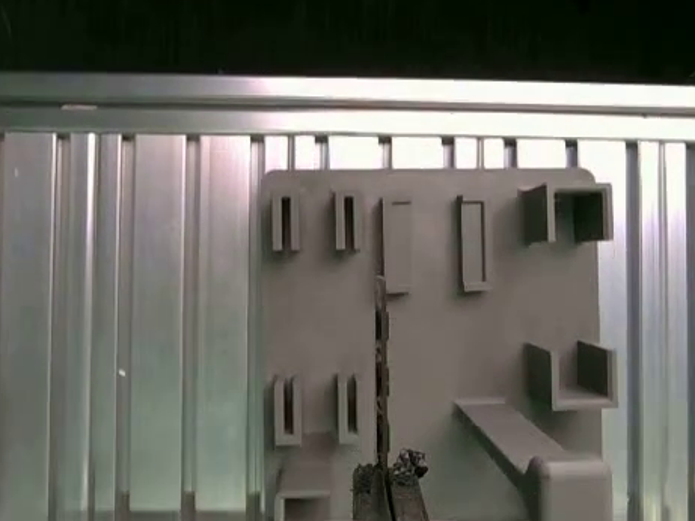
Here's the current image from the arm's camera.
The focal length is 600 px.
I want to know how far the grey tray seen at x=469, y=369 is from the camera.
roughly 14.4 in
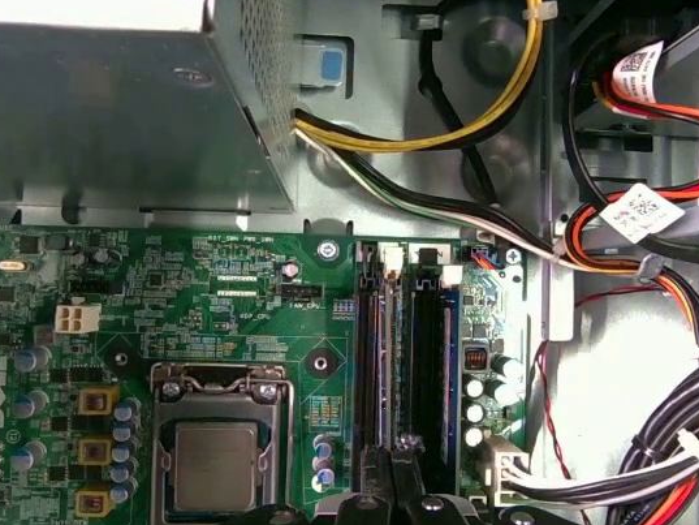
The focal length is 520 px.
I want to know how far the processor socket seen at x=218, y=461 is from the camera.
roughly 7.4 in
